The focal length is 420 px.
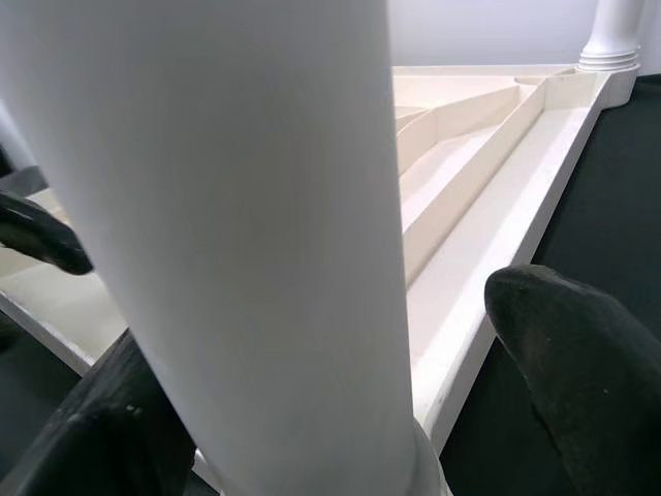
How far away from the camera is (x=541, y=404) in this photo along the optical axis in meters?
0.077

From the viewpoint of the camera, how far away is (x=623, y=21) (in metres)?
0.389

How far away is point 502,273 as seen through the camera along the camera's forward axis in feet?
0.304

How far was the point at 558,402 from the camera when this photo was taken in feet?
0.237

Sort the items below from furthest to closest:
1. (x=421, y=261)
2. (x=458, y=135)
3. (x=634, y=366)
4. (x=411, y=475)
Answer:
1. (x=458, y=135)
2. (x=421, y=261)
3. (x=411, y=475)
4. (x=634, y=366)

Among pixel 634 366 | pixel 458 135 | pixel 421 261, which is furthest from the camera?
pixel 458 135

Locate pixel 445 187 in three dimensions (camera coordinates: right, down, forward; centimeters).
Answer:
(6.6, -3.1, 24.1)

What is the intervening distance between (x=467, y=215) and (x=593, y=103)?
195 mm

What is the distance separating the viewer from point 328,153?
0.048 m

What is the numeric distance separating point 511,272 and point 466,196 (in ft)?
0.594

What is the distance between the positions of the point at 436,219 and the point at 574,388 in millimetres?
169

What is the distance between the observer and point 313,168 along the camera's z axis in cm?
4.8

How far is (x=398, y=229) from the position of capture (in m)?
0.061

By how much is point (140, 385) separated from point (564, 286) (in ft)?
0.241

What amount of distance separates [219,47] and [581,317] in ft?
0.219

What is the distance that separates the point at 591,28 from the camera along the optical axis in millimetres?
440

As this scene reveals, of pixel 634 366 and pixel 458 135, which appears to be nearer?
pixel 634 366

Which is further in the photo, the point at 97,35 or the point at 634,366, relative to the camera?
the point at 634,366

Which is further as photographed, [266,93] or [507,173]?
[507,173]

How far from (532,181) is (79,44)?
0.937 ft

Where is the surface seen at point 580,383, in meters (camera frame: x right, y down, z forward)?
(0.040, 0.023, 0.067)

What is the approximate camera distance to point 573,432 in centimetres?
6.8

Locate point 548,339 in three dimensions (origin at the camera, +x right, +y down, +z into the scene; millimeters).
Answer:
(39, 17, 75)
